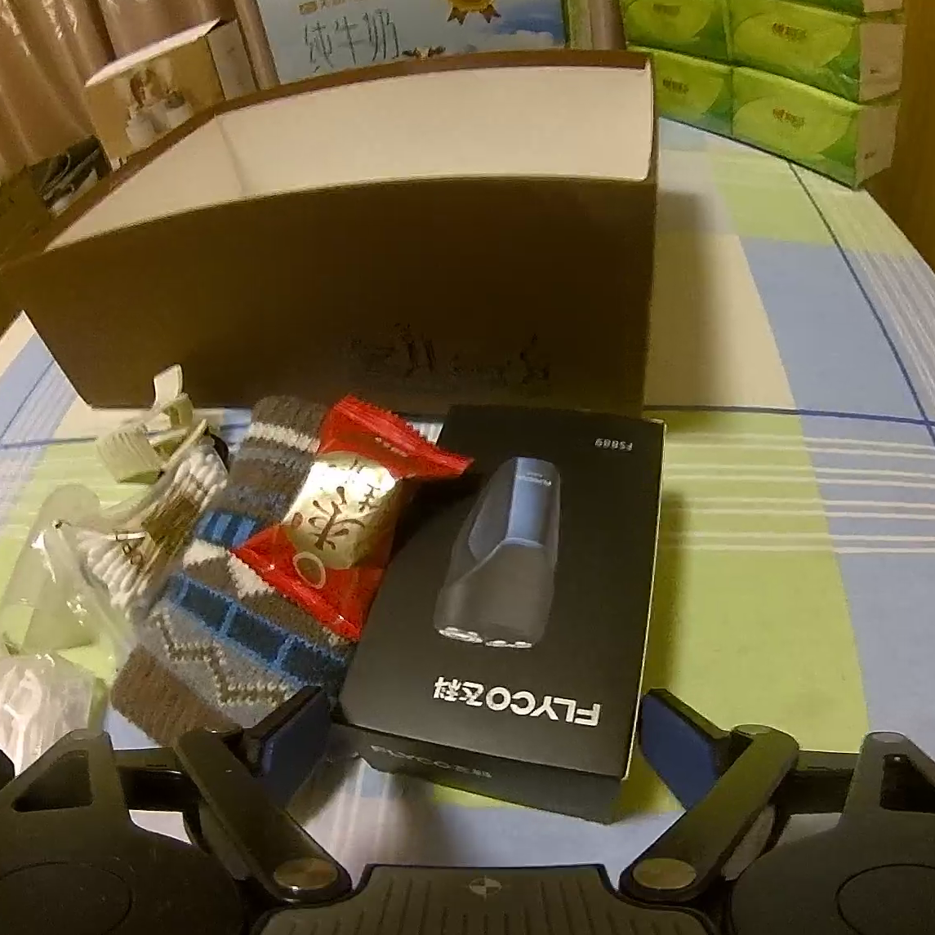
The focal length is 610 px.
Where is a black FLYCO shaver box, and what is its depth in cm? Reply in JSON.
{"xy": [518, 591], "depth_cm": 17.1}
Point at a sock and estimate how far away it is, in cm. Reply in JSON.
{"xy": [240, 591], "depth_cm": 19.1}
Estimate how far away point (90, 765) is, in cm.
7.0
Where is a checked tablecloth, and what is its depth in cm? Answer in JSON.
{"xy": [852, 518], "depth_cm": 22.0}
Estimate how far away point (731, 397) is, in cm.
26.4
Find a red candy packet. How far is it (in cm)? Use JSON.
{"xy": [346, 518], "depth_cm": 17.4}
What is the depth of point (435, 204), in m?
0.181
